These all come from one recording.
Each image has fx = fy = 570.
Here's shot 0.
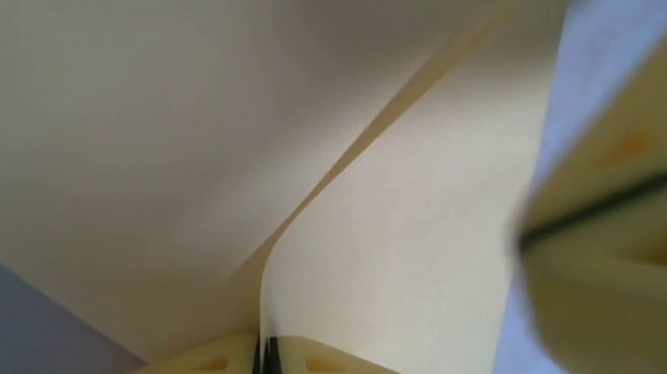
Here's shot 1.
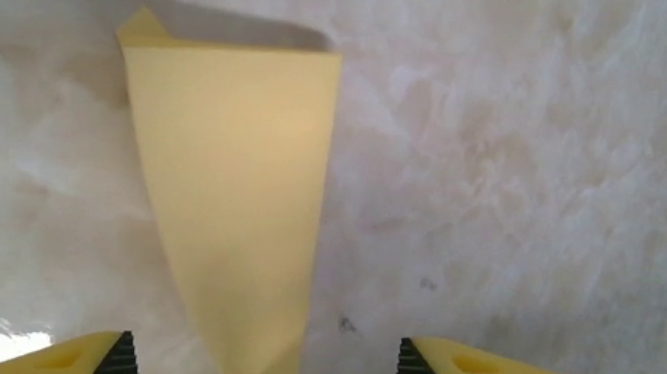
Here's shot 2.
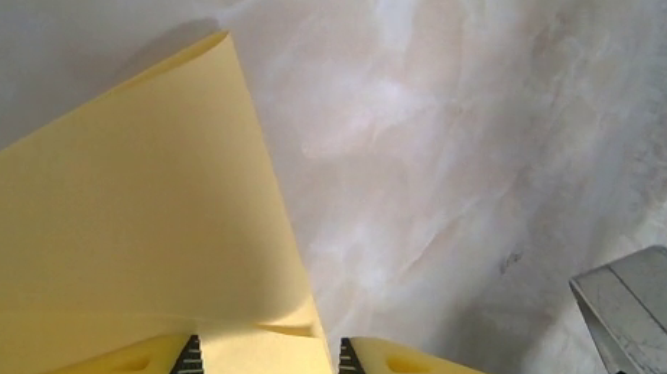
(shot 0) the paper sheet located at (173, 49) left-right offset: left: 0.5 inches
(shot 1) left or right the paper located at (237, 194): left
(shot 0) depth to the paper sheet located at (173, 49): 2.9 inches
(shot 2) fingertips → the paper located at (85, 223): 1.6 inches
